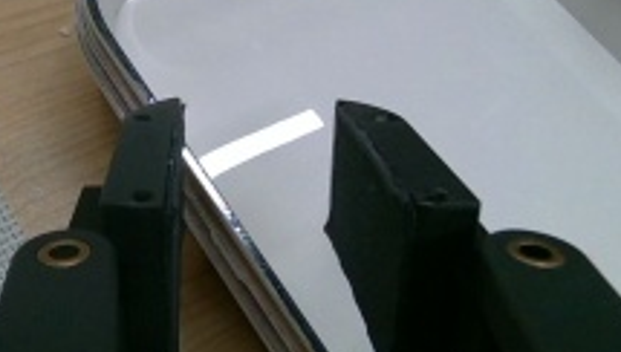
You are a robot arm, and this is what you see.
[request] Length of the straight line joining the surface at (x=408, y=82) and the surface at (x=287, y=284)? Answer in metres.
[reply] Roughly 0.077 m
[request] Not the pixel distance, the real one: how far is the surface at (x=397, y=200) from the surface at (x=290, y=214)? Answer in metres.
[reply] Roughly 0.059 m
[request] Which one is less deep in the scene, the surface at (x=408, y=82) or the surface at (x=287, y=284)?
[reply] The surface at (x=287, y=284)
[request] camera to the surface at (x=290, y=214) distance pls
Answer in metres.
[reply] Roughly 0.135 m
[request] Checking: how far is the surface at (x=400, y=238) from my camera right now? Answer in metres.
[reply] Roughly 0.077 m
